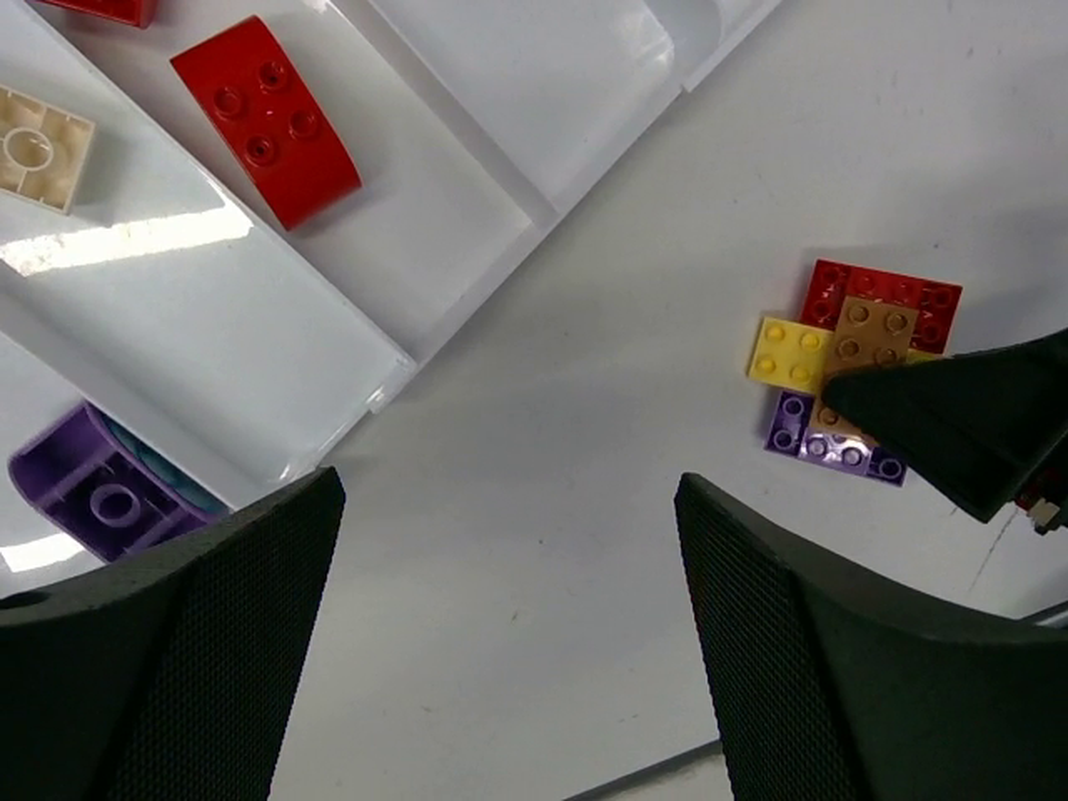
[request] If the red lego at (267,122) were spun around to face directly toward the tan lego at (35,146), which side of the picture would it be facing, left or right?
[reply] Left.
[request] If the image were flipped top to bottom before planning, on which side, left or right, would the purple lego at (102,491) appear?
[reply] Left.
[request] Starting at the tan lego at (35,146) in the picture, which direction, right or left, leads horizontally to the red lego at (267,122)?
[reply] Right.
